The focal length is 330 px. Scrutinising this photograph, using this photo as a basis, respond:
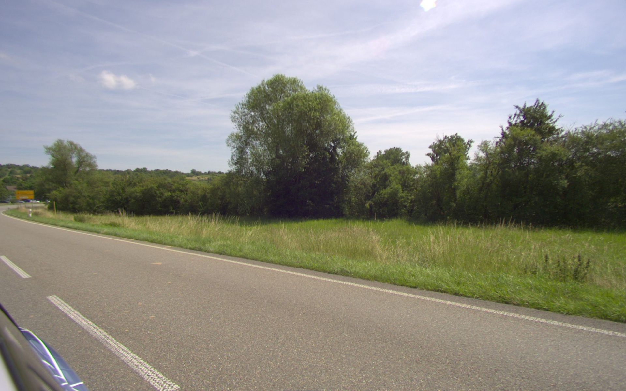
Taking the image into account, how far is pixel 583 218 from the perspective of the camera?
2243cm

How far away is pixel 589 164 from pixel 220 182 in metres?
38.8

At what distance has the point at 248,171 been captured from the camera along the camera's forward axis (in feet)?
121

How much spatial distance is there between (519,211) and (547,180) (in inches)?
126

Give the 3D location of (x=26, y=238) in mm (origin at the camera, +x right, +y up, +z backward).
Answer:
(-13159, -2002, -15191)

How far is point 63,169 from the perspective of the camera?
3060 inches

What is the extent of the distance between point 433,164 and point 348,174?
9120 mm

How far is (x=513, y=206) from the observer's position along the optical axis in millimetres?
23781

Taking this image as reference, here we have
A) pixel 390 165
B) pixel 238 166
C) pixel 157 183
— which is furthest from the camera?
pixel 157 183

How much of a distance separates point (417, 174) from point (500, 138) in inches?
286

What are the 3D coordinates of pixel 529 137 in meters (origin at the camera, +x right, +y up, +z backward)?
(15.64, 3.91, -23.00)

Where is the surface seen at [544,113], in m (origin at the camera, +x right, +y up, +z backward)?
(17.69, 5.86, -24.38)

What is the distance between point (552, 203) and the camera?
2242 cm

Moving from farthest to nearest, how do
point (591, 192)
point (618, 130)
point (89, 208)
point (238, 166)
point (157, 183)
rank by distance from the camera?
point (89, 208) → point (157, 183) → point (238, 166) → point (618, 130) → point (591, 192)

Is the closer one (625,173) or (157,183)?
(625,173)

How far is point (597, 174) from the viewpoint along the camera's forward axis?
2032cm

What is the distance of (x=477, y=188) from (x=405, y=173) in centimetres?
840

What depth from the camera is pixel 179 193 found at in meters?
49.3

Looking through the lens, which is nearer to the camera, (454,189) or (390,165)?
(454,189)

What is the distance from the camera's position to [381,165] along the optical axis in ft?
106

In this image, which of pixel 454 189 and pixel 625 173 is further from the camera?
pixel 454 189

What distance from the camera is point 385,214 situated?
3028 cm

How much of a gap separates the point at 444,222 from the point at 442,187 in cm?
274
